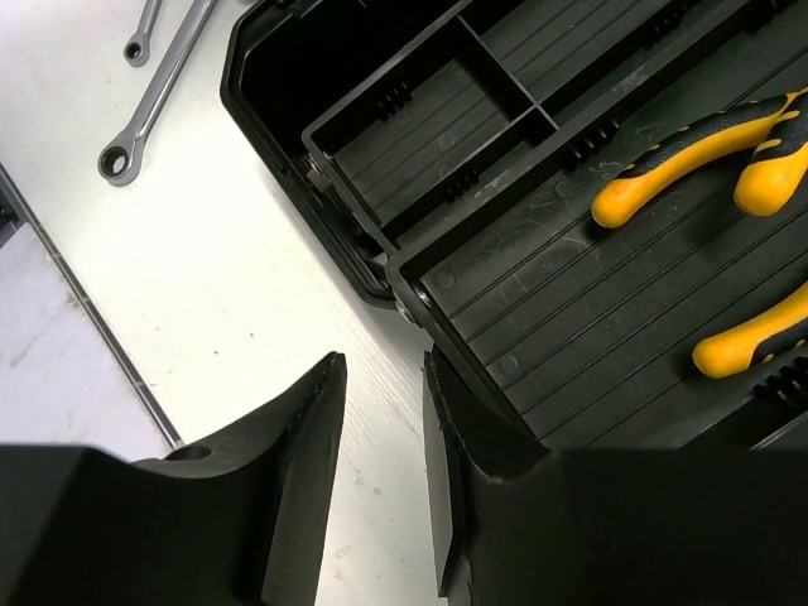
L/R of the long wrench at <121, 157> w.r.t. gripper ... left
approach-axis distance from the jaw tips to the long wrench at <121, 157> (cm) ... 31
